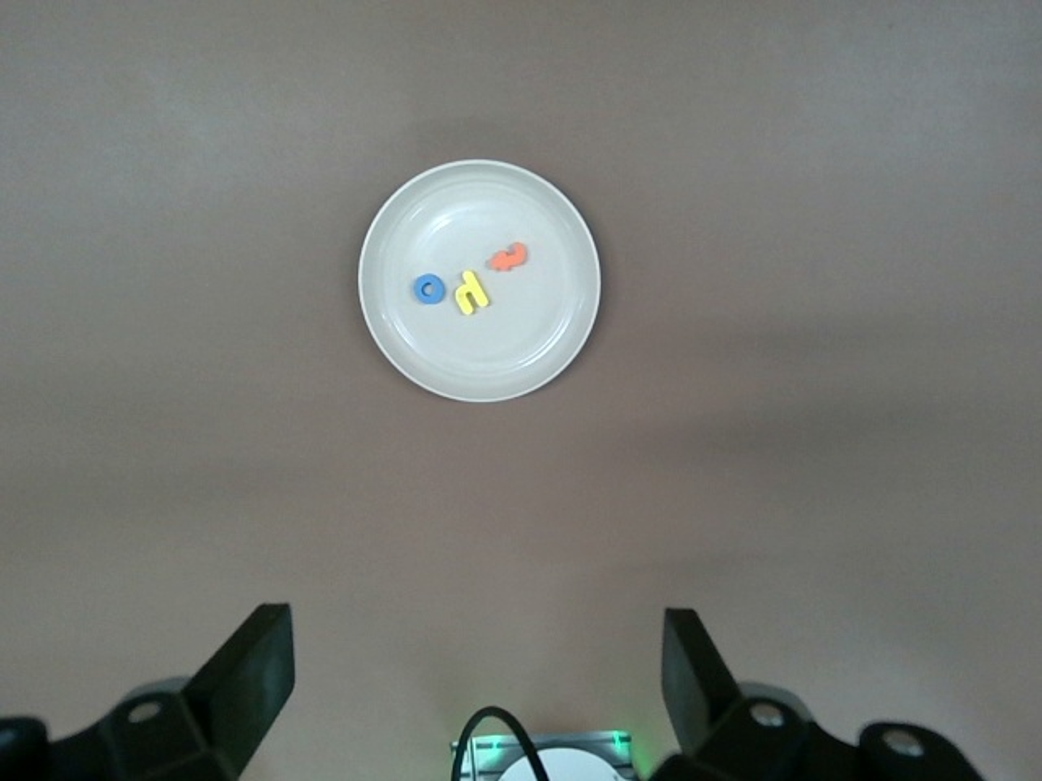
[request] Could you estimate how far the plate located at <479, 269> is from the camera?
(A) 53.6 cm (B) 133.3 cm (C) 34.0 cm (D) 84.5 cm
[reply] A
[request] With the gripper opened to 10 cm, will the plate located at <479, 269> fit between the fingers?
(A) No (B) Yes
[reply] A
